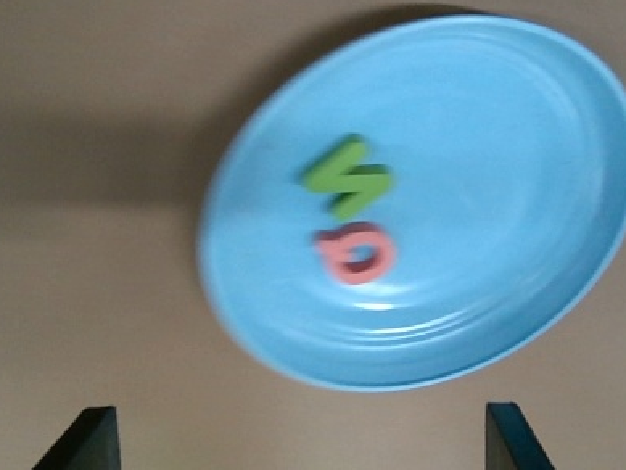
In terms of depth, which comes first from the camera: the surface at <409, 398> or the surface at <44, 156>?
the surface at <44, 156>
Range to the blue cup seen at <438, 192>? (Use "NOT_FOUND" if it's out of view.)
NOT_FOUND
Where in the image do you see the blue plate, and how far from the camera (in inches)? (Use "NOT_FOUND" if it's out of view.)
<533, 156>, 11.1 inches
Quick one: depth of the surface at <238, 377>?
13.2 inches
